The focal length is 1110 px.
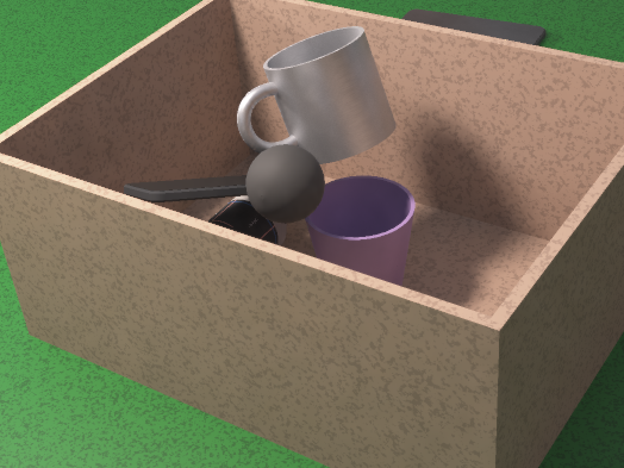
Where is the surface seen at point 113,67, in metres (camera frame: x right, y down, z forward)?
(-0.154, -0.129, 0.860)

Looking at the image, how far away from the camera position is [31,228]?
0.783 m

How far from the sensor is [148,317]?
76.1 cm

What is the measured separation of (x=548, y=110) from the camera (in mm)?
844

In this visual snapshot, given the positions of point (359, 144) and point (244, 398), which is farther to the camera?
point (359, 144)

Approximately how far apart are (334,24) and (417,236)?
0.188 metres

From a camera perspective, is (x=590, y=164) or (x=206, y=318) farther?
(x=590, y=164)

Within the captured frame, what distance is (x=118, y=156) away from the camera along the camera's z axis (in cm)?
89.3

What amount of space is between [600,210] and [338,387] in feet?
0.631

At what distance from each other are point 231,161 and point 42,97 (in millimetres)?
279

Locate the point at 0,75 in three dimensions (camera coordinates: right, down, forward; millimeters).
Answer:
(-349, -178, 1240)

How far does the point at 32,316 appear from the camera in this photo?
852 millimetres

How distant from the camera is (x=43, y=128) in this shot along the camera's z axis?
81.2cm

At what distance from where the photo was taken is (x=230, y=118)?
1.012 meters

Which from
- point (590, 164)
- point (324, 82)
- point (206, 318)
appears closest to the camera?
point (206, 318)

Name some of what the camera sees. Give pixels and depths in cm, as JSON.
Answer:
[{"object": "ball", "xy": [285, 183], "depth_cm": 77.0}, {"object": "mug", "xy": [324, 97], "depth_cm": 78.7}, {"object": "cup", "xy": [363, 217], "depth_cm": 88.0}]

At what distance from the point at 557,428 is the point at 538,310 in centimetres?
14.3

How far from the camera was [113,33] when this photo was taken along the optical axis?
1302 mm
